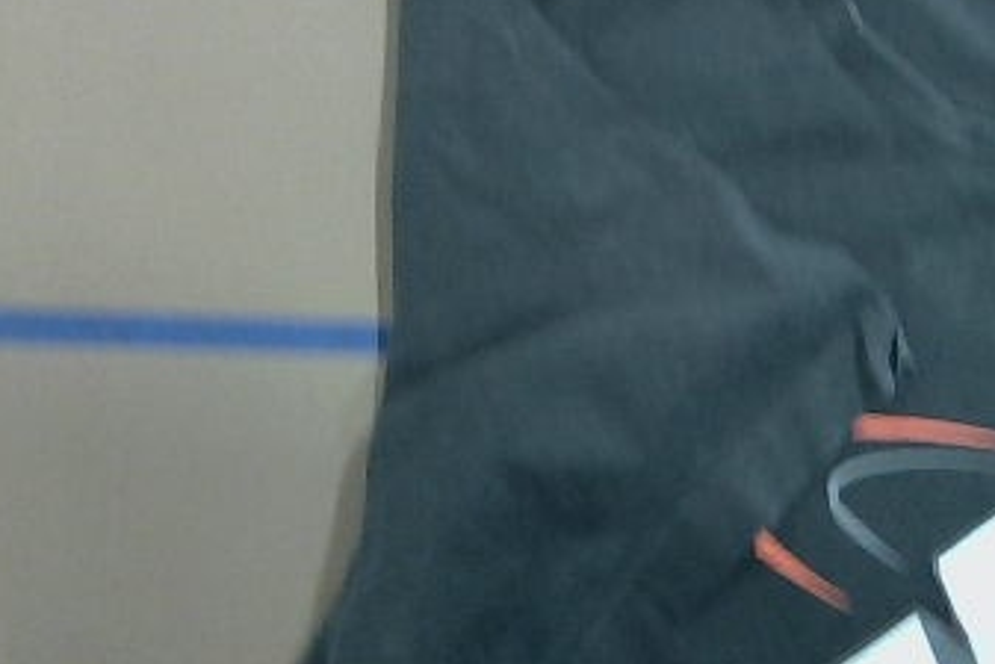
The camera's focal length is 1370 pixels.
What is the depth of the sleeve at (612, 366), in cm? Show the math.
Physical span ≈ 15.5 cm
Edge pixels: (392, 343), (891, 397)
Apparent span = √((891 − 392)² + (397 − 343)²) = 502 px
Depth = focal length × physical span / apparent span = 1370 × 15.5 / 502 = 42.3 cm
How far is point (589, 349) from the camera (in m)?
0.408
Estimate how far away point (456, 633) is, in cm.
37.4
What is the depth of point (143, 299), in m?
0.386
